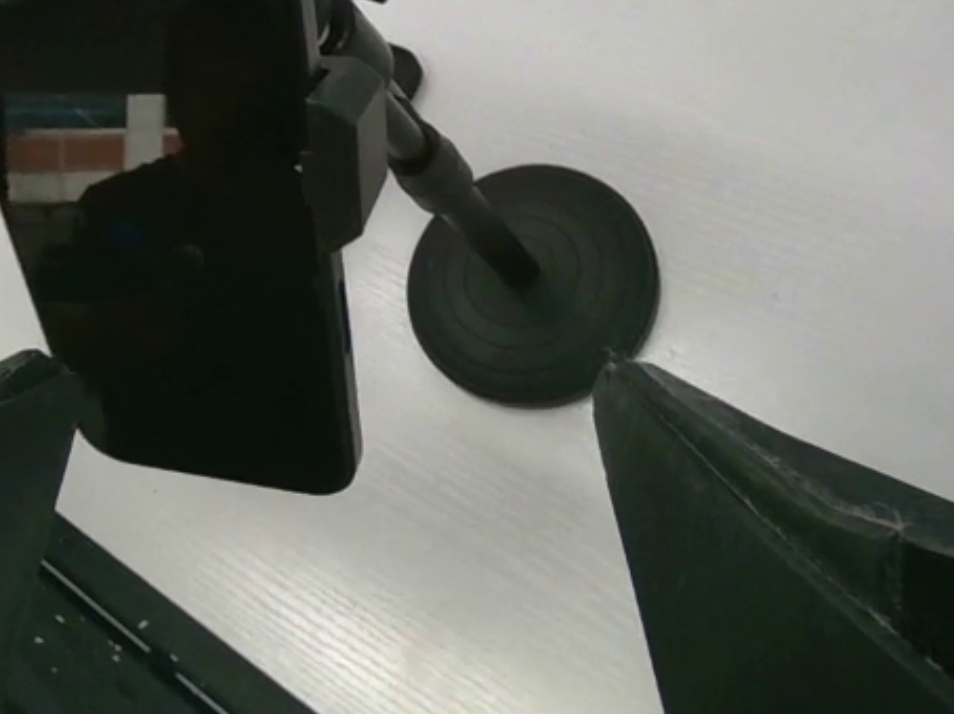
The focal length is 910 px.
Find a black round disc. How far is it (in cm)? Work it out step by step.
Pixel: (520, 345)
Endpoints: (443, 371), (628, 202)
Size in the image = √((628 - 443)² + (371 - 202)²) = 251 px
Real size ≈ 11.2 cm
Depth = focal length · real size / size in the image = 910 · 11.2 / 251 = 40.6 cm
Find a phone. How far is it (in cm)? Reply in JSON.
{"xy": [148, 72], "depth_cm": 15.7}
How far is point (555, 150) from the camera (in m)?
0.434
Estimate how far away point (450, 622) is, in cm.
38.2
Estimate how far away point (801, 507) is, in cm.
8.4
